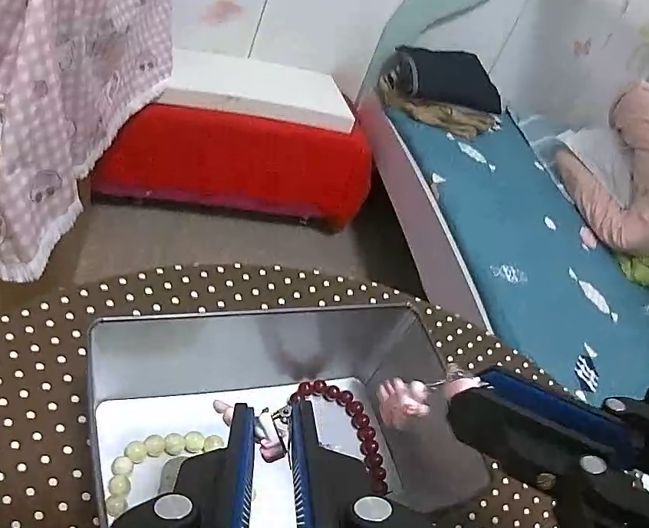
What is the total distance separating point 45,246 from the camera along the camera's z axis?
66.0 cm

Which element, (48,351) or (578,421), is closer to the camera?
(578,421)

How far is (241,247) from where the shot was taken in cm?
134.6

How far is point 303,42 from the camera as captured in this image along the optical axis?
138.5cm

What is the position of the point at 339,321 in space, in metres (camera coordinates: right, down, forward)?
(0.007, 0.025, 0.209)

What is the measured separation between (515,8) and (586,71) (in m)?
0.432

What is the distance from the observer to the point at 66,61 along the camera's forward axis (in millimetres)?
603

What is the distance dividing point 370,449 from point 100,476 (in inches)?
5.76

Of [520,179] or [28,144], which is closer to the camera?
[28,144]

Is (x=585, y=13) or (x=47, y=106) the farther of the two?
(x=585, y=13)

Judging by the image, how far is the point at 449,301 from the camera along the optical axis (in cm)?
96.2

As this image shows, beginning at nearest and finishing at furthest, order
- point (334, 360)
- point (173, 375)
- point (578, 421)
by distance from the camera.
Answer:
point (578, 421)
point (173, 375)
point (334, 360)

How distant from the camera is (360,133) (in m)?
1.325

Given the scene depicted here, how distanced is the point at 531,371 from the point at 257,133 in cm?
101.6

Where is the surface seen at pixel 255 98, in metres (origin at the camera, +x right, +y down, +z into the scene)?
(-0.173, -0.432, 1.175)

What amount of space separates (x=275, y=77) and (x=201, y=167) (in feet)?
1.177

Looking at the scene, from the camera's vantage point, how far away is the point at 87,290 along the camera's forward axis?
243 millimetres

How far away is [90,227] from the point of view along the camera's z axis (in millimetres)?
1205

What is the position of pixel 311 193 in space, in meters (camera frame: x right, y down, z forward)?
(-0.037, -0.203, 1.367)

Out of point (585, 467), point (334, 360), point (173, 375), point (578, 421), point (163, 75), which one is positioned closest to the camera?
point (585, 467)

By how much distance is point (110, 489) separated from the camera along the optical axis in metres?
0.170

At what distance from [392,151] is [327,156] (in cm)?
18.2

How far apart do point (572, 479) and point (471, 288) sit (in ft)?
2.732
